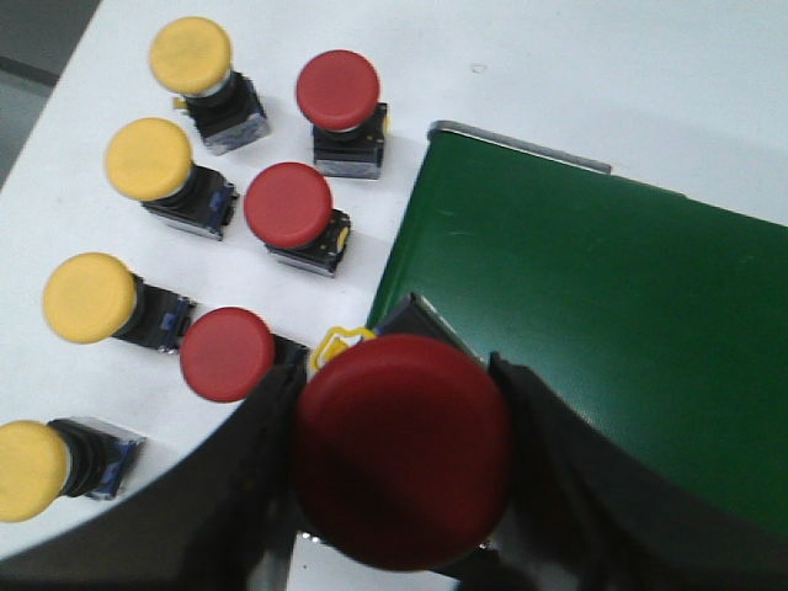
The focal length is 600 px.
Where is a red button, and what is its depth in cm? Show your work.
Position in the image: (337, 89)
Edge pixels: (297, 91), (379, 91)
Size in the image = 379 - 297 = 82 px
Physical size ≈ 3.7 cm
Distance from the camera = focal length · physical size / size in the image = 600 · 3.7 / 82 = 27.1 cm
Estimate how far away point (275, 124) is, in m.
0.346
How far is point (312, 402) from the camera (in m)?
0.103
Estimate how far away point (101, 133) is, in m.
0.350
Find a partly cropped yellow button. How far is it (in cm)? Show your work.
Position in the image: (33, 454)
Edge pixels: (34, 422), (34, 516)
Size in the image = 516 - 422 = 94 px
Physical size ≈ 3.6 cm
Distance from the camera = focal length · physical size / size in the image = 600 · 3.6 / 94 = 23.0 cm
